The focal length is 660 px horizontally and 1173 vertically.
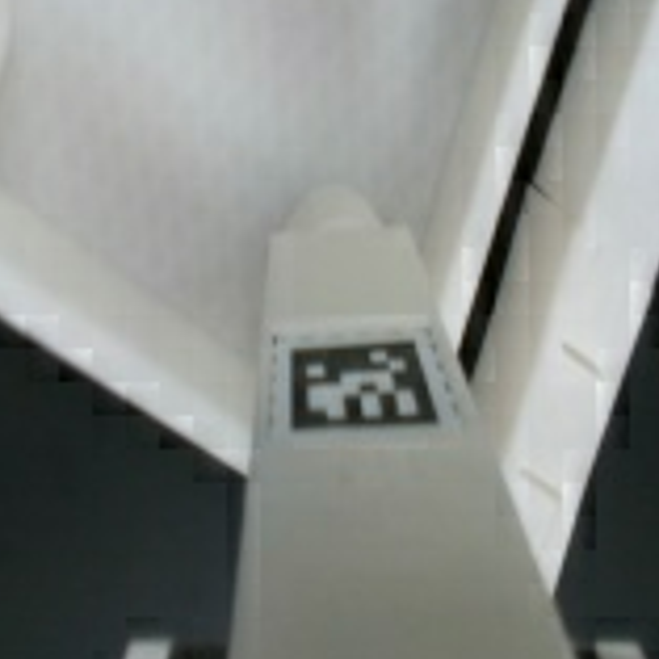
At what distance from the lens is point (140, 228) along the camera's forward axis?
17.3cm

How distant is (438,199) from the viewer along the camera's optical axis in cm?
17.4

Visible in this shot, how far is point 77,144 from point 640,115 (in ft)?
0.440

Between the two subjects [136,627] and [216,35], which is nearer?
[216,35]

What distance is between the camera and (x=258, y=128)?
17.1cm

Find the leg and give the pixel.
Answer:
[384, 509]

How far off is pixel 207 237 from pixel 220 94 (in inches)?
0.84

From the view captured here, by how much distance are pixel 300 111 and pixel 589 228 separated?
7.2 centimetres

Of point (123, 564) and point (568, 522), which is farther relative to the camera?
point (123, 564)

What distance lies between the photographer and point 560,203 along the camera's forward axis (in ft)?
0.529

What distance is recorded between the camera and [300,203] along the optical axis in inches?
6.87

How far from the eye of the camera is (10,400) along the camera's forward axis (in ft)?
0.591

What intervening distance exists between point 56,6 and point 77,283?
0.039 m

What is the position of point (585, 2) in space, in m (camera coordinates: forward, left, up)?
(0.170, -0.066, 0.047)

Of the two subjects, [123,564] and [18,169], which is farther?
[123,564]

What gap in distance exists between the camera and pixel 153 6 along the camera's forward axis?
16.4 cm

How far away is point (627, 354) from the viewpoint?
156 millimetres

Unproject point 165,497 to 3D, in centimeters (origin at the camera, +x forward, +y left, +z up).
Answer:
(18.8, 4.6, -2.7)
